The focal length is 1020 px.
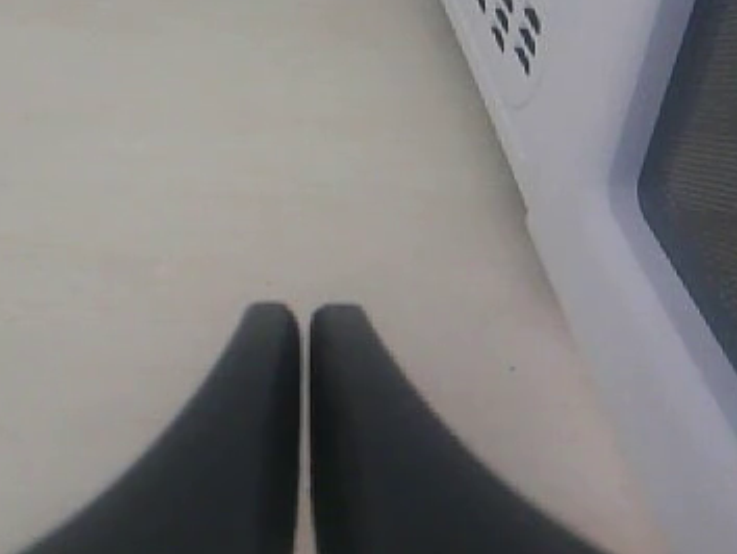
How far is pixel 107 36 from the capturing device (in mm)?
572

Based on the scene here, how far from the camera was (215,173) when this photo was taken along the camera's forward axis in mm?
477

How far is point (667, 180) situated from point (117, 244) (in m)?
0.222

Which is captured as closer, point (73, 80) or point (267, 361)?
point (267, 361)

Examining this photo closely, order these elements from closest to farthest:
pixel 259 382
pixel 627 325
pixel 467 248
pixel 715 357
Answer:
pixel 259 382 → pixel 715 357 → pixel 627 325 → pixel 467 248

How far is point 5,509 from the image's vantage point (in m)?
0.325

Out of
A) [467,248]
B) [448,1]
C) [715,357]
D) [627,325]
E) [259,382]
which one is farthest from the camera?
[448,1]

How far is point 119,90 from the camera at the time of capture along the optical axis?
526mm

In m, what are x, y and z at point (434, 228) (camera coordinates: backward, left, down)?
(-0.462, -0.029, -0.022)

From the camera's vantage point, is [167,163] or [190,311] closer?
[190,311]

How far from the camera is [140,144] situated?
0.489m

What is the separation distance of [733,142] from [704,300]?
2.00 inches

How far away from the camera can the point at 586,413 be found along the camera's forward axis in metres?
0.384

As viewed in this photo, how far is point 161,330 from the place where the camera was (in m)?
0.393

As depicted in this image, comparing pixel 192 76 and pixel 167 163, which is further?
pixel 192 76

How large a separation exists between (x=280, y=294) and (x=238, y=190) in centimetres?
7.4

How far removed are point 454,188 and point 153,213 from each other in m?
0.143

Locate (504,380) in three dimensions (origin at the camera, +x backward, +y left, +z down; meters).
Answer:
(-0.393, -0.050, 0.038)

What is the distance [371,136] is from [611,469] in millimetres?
219

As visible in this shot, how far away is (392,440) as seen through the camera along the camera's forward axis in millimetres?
85

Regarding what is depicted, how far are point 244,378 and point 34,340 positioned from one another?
30.7 cm

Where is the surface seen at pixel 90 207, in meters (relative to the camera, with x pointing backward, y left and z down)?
(-0.447, 0.123, -0.030)

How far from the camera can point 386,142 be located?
51.4 centimetres
